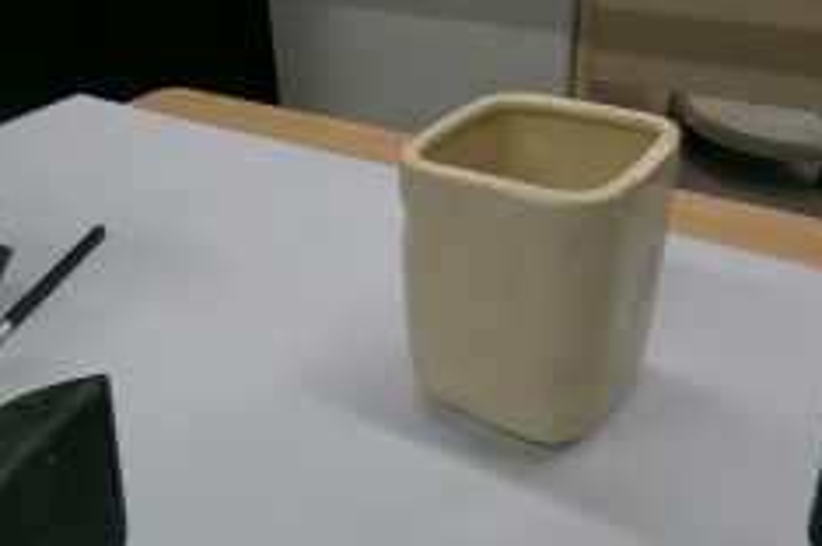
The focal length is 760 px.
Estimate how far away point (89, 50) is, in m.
1.346
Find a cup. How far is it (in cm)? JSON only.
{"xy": [515, 222], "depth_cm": 23.5}
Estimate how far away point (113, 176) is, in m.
0.526
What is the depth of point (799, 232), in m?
0.448
